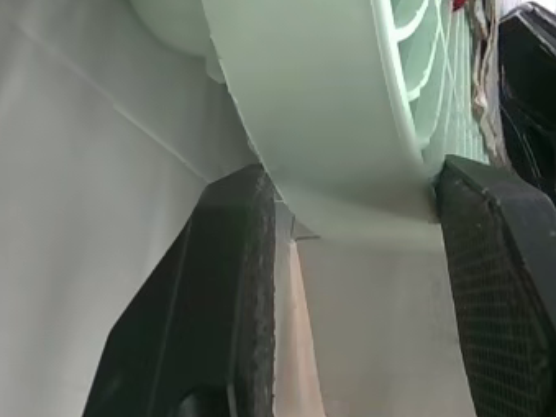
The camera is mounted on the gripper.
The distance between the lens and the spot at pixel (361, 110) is 78 mm.
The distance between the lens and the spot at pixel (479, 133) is 116 mm.
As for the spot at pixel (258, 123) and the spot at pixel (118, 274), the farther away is the spot at pixel (118, 274).
